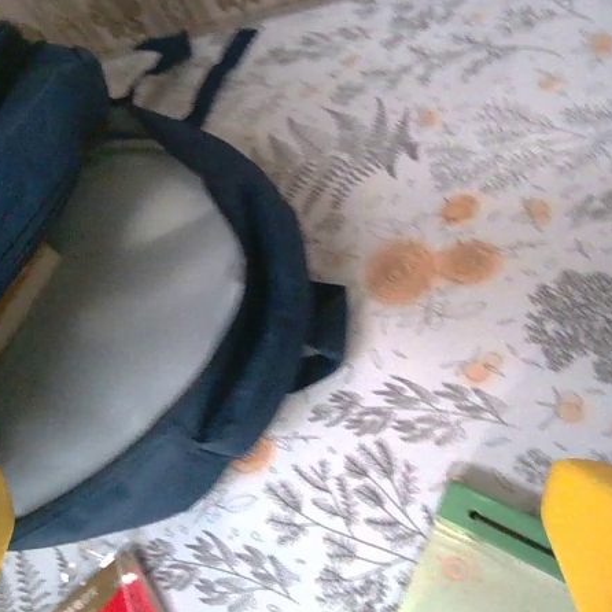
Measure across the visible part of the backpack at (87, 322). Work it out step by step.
True span ≈ 25.7 cm
Opposite edges: (87, 52), (87, 537)
Span in pixels = 537 - 52 = 485 px
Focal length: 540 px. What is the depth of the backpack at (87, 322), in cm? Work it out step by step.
Distance = focal length * true span / span in pixels = 540 * 25.7 / 485 = 28.6 cm
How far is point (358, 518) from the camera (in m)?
0.28
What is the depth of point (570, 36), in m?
0.36
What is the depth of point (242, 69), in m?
0.49
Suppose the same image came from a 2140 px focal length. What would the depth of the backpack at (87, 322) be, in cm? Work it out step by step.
Distance = focal length * true span / span in pixels = 2140 * 25.7 / 485 = 113.4 cm
